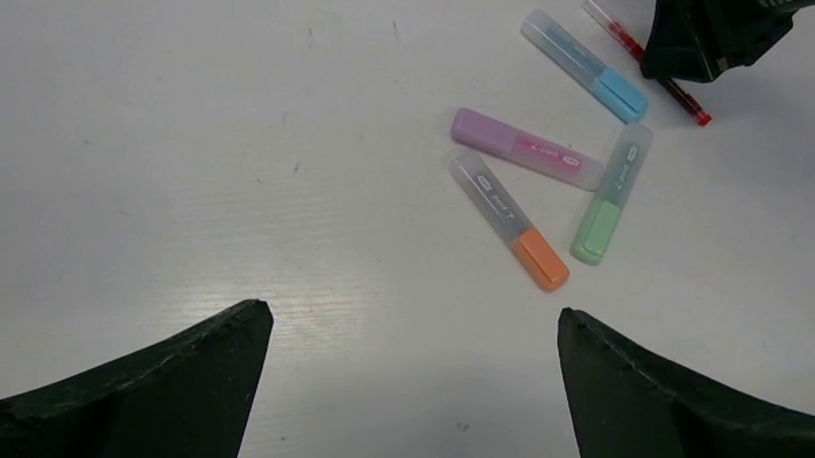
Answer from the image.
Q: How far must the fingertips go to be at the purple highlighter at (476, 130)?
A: about 26.2 cm
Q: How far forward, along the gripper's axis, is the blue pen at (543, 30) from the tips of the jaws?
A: about 31.5 cm
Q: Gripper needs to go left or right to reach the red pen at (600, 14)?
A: right
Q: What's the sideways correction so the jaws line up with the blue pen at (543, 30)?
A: 8.9 cm right
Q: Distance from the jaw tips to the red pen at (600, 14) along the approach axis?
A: about 34.6 cm
